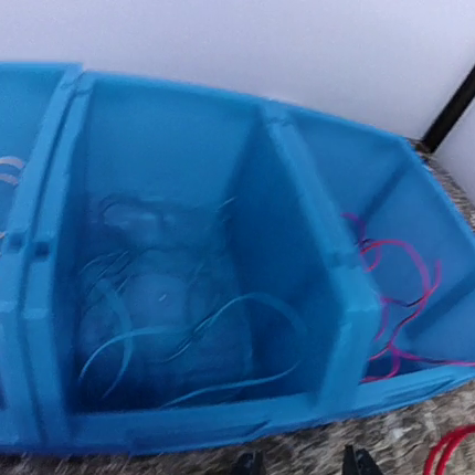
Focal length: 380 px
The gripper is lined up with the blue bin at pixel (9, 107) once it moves twenty-one centimetres to the left and eleven centimetres up.
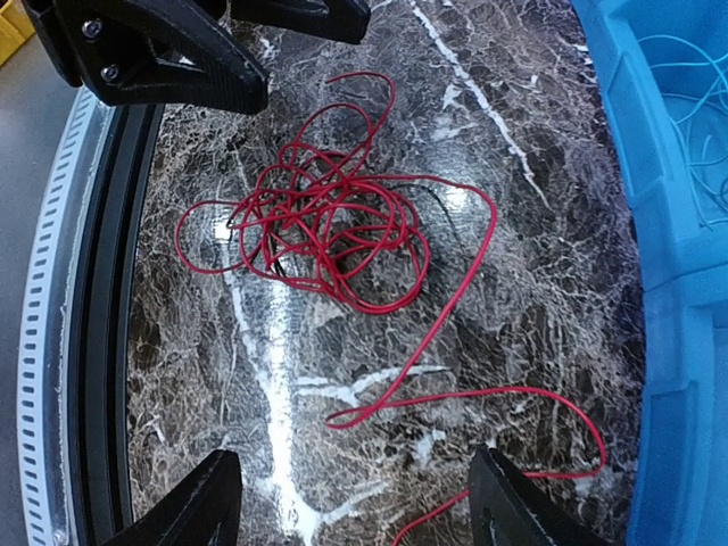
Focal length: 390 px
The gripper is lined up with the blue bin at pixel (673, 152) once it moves thirteen centimetres to the right and eight centimetres up.
